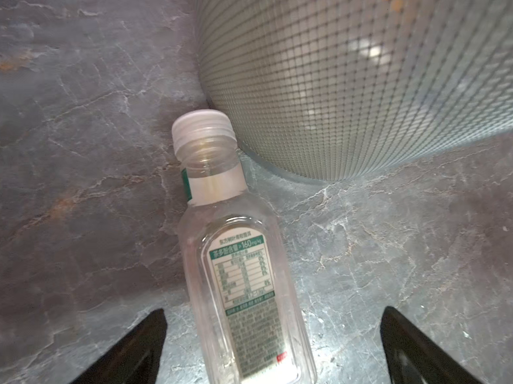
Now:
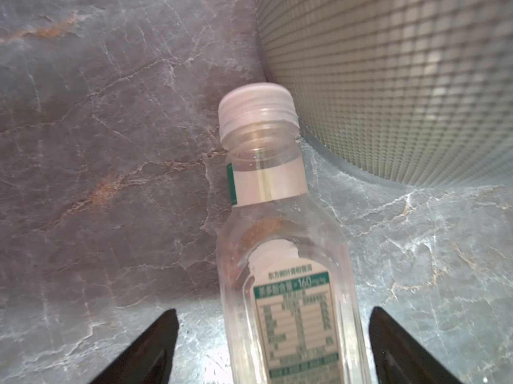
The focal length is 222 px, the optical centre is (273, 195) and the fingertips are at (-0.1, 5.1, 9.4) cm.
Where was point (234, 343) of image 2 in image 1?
[196, 304]
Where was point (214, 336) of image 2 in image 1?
[177, 323]
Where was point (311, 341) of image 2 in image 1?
[254, 285]
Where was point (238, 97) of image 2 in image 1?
[187, 120]
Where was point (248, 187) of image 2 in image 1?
[200, 188]
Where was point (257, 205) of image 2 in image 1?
[208, 199]
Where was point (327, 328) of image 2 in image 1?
[264, 274]
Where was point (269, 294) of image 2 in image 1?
[221, 255]
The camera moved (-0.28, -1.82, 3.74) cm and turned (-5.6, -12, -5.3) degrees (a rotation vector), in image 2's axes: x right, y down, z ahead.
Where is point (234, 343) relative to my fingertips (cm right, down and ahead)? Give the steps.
Same point in image 1: (196, 304)
Lens distortion: small
With the camera's turn undone = (196, 304) rotated by (5.6, 12, 5.3) degrees = (239, 269)
Shift in y = 269 - 343 = -74 px
Pixels from centre = 269 - 195 = 74 px
Depth = (focal length * move down - pixels from centre * move ahead) / shift = (222 * (-1.82) - 74 * 3.74) / (-74) = (-404.04 - 276.76) / (-74) = -680.8 / (-74) = 9.2 cm
Right of the camera ~ -1.6 cm
Down from the camera ~ 5.8 cm
Offset = (right, down, depth) - fingertips = (-1.6, 5.8, 9.2) - (-0.1, 5.1, 9.4) = (-1.5, 0.7, -0.2) cm
Between the fingers? yes
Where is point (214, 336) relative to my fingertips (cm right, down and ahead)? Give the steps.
Same point in image 1: (177, 323)
Lens distortion: small
With the camera's turn undone = (177, 323) rotated by (5.6, 12, 5.3) degrees = (222, 282)
Shift in y = 282 - 336 = -54 px
Pixels from centre = 282 - 195 = 87 px
Depth = (focal length * move down - pixels from centre * move ahead) / shift = (222 * (-1.82) - 87 * 3.74) / (-54) = (-404.04 - 325.38) / (-54) = -729.42 / (-54) = 13.5 cm
Right of the camera ~ -3.6 cm
Down from the camera ~ 8.1 cm
Offset = (right, down, depth) - fingertips = (-3.6, 8.1, 13.5) - (-0.1, 5.1, 9.4) = (-3.5, 3.0, 4.1) cm
Between the fingers? no
